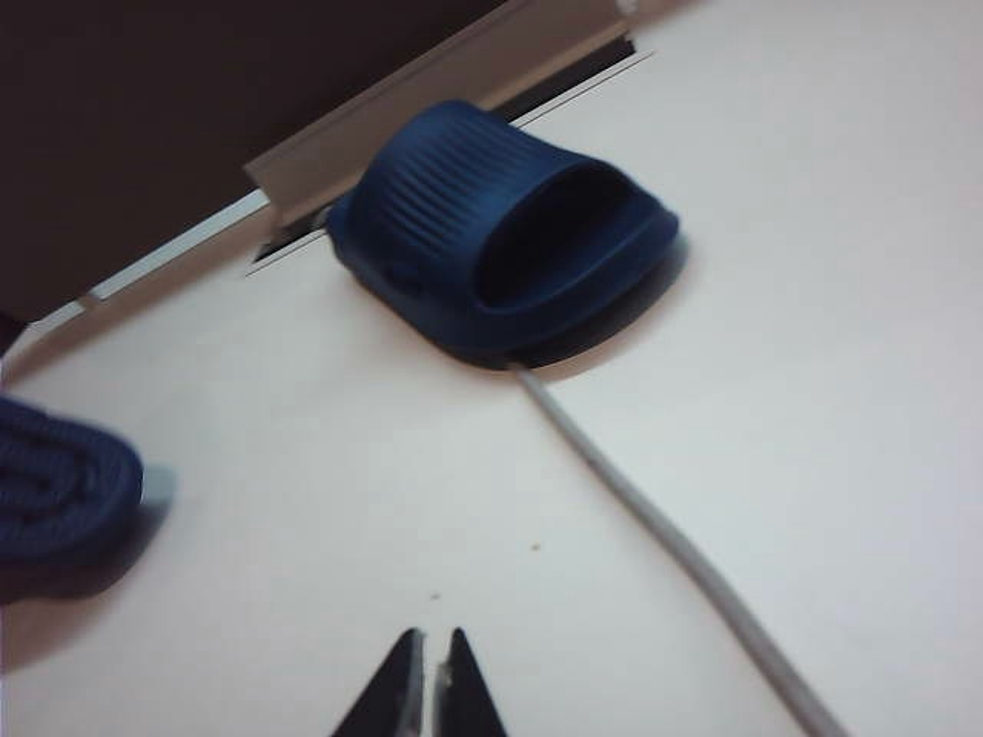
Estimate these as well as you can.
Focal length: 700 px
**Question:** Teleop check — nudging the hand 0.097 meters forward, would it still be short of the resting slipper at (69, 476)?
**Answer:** yep

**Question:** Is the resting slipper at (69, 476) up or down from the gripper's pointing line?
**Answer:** down

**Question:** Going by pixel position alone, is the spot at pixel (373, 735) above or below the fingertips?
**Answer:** below

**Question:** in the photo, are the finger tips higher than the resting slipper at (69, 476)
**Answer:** nope

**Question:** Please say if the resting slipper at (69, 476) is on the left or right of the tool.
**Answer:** left

